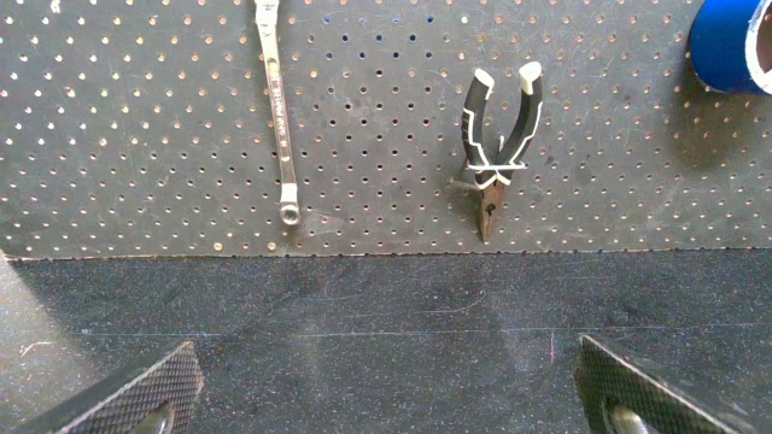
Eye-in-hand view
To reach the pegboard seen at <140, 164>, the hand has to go left.
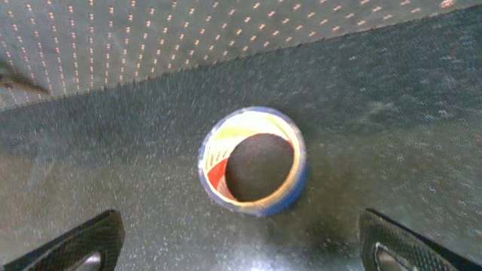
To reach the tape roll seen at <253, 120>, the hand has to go right.
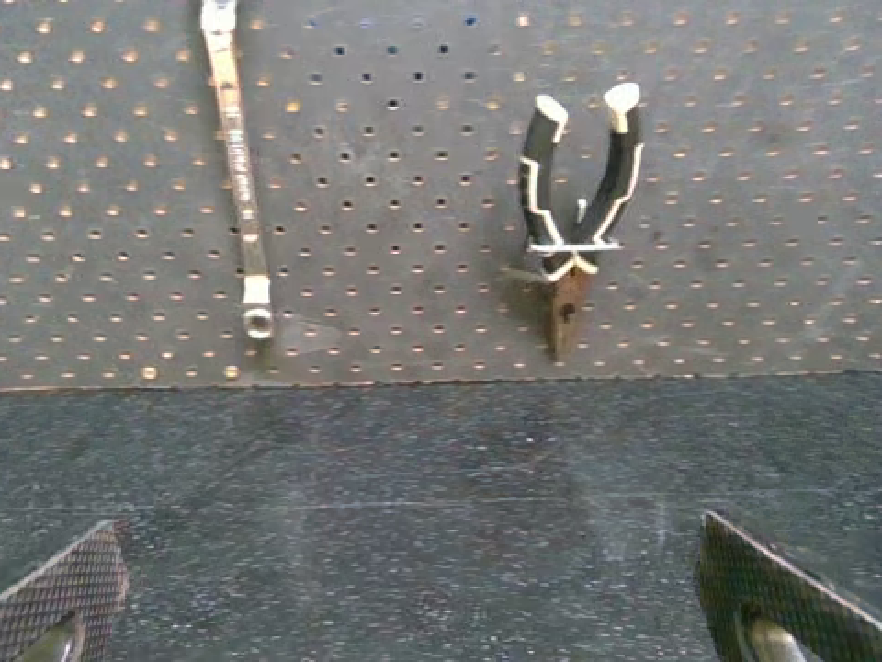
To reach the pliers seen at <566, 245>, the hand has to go right.
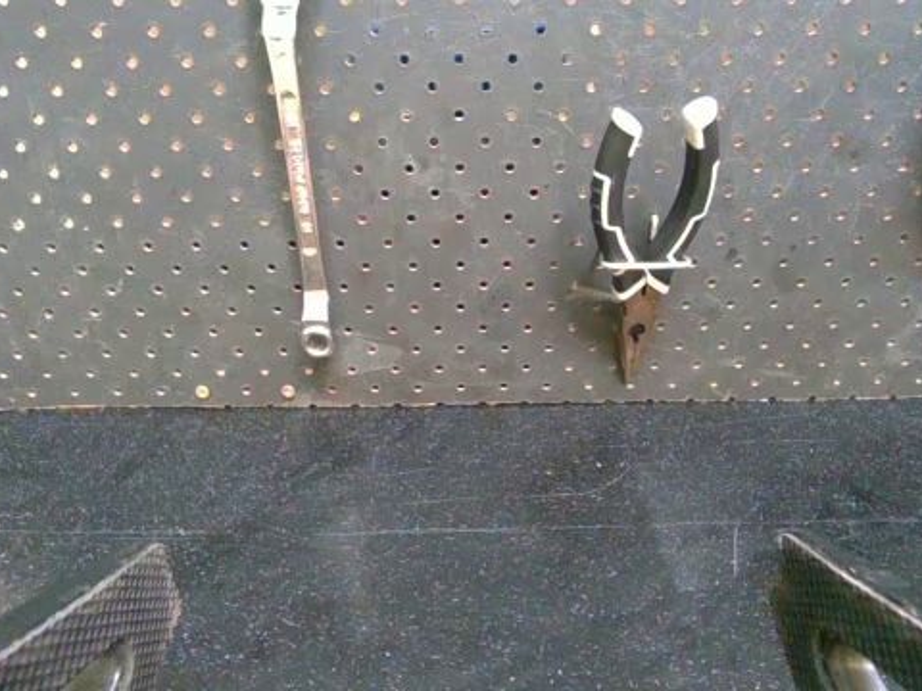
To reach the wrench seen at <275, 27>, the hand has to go left.
